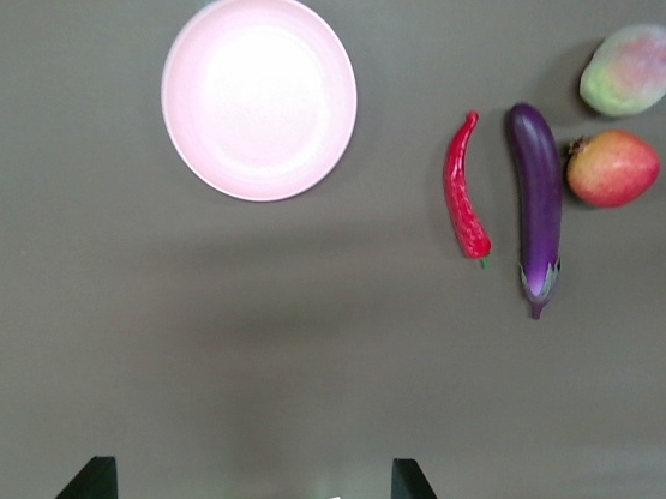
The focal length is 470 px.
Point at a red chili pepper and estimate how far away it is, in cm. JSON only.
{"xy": [469, 230], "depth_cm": 52.1}
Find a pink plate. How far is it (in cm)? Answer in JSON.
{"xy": [259, 86], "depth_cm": 47.6}
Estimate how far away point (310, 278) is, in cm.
55.4
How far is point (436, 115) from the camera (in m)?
0.495
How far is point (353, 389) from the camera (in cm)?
60.3
